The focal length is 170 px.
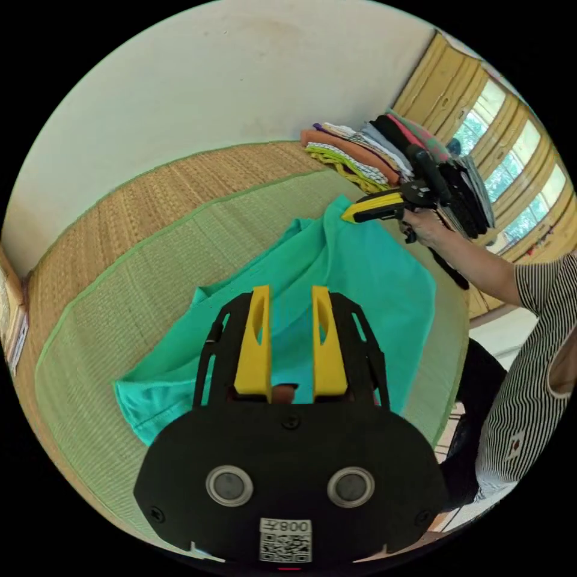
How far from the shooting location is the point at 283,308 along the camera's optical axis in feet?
0.95

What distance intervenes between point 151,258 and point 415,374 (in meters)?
0.65

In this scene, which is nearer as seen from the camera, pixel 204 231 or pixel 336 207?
pixel 204 231

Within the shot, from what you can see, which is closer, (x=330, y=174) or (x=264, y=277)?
(x=264, y=277)

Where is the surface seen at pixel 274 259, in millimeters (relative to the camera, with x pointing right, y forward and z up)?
(-31, 323, 64)

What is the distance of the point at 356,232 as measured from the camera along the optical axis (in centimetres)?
41.5

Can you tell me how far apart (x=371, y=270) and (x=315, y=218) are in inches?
8.04

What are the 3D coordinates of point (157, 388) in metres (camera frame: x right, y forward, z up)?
(-0.196, 0.177, -0.140)

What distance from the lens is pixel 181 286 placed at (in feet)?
0.88

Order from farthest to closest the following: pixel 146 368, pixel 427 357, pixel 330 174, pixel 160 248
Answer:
pixel 330 174, pixel 427 357, pixel 160 248, pixel 146 368

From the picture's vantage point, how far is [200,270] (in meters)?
0.29

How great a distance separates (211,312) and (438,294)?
27.31 inches

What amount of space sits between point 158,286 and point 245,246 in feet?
0.62

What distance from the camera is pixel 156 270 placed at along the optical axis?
0.864 ft

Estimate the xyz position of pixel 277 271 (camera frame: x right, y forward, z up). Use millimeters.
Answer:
(-24, 315, 39)

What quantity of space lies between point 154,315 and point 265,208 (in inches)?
13.62

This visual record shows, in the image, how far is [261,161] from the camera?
1.642 feet

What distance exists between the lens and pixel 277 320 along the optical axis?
0.915ft

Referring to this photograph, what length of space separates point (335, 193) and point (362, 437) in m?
0.64

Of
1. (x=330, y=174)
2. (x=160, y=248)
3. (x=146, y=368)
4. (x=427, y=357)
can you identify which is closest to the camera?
(x=146, y=368)

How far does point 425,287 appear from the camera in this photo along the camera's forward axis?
0.45 metres

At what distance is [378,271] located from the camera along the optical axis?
39.9cm

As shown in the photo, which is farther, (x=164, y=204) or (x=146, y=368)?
(x=164, y=204)
